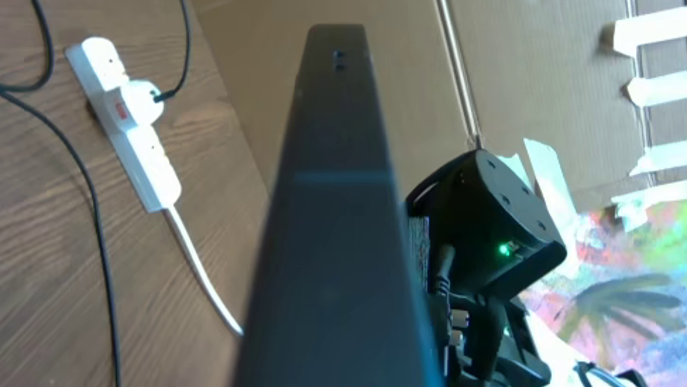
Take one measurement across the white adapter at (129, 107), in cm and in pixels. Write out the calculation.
True span ≈ 20.6 cm
Edge pixels: (94, 37), (176, 200)
Span in the image = √((176 − 94)² + (200 − 37)²) = 182 px
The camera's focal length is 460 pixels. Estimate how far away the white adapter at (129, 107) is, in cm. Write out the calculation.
Depth = focal length × true span ÷ span in the image = 460 × 20.6 ÷ 182 = 52.1 cm
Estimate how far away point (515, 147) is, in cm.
93.1
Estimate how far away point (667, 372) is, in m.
1.096
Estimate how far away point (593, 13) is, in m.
0.819
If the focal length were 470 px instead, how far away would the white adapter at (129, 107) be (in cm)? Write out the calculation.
Depth = focal length × true span ÷ span in the image = 470 × 20.6 ÷ 182 = 53.2 cm
